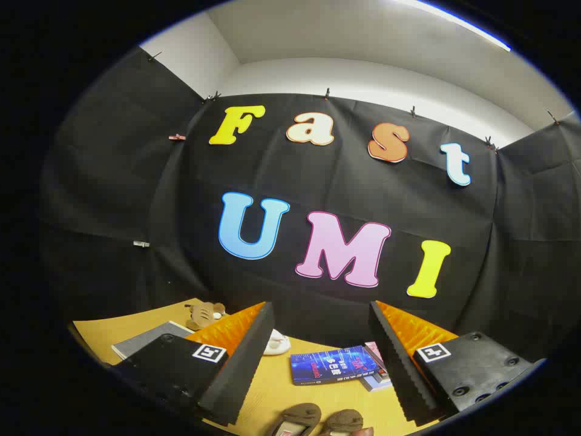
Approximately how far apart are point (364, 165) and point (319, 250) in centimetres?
49.0

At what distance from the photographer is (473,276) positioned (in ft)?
2.018

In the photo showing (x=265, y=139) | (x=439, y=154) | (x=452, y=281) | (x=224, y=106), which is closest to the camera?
(x=452, y=281)

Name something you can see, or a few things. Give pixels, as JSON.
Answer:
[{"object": "wooden table", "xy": [290, 396]}]

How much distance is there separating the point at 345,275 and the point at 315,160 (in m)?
0.616

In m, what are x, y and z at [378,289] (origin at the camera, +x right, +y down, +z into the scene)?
(0.372, 0.356, 0.747)

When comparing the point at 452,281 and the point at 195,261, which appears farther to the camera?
the point at 195,261

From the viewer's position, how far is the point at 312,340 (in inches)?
30.91

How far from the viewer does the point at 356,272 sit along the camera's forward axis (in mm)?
781

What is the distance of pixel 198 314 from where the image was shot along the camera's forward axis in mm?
687

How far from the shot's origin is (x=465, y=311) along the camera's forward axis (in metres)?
0.585

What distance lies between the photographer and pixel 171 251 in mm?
1062

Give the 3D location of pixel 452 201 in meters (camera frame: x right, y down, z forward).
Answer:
(0.744, -0.101, 0.698)

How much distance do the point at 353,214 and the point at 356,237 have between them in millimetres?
115

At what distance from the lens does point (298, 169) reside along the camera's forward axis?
0.911 meters

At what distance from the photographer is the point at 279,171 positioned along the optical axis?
3.065 ft

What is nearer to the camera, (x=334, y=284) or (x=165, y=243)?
(x=334, y=284)

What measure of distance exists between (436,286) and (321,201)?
70.6cm
